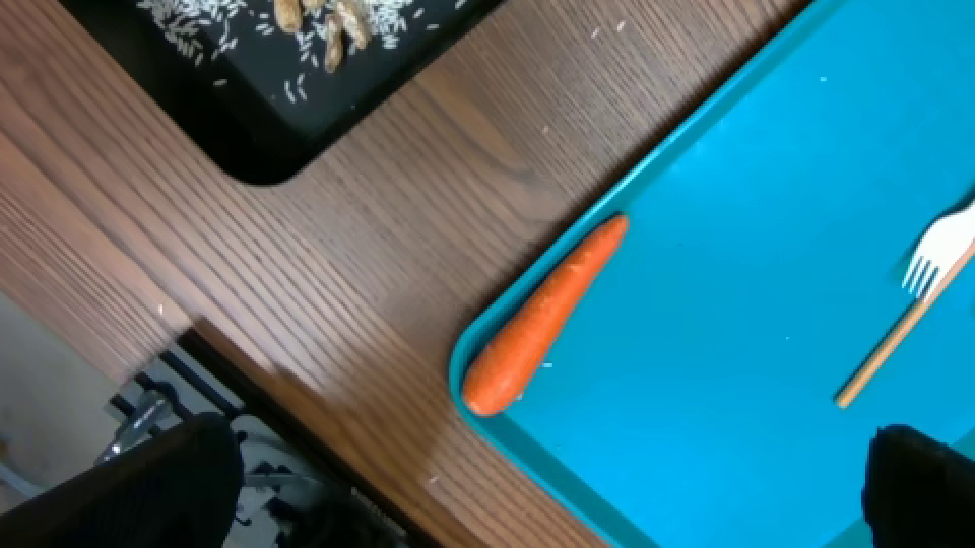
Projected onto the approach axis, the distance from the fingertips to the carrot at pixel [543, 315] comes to 227mm.
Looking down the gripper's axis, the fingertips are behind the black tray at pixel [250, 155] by 251mm.
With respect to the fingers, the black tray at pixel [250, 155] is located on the left.
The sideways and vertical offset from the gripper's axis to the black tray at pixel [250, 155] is 159mm to the left and 50mm down.
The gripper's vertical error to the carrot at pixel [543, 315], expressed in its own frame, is 133mm down.
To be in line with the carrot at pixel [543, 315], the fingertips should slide 6mm to the left.
